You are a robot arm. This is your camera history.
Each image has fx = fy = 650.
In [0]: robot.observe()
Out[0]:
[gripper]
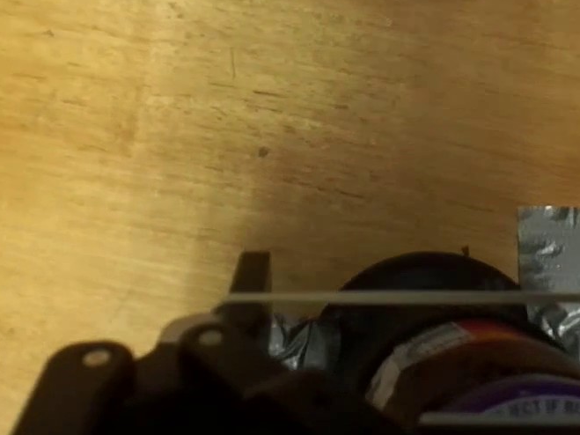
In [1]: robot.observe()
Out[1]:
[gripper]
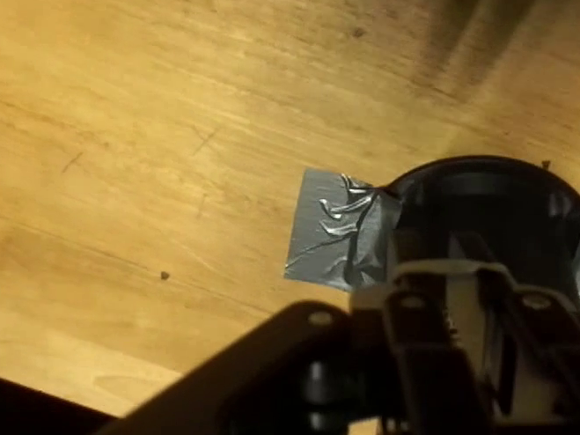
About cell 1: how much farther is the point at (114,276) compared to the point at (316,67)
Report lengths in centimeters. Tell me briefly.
By about 10.2 centimetres.
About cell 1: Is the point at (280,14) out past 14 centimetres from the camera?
yes
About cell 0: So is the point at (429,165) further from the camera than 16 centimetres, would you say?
yes
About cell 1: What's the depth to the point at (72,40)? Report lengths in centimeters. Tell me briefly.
It's roughly 25.5 centimetres from the lens.
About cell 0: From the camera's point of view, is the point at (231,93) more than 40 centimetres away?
no
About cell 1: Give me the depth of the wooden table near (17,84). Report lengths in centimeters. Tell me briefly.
Its depth is about 27.4 centimetres.
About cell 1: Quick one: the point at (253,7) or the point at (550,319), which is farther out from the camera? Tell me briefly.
The point at (253,7) is farther.
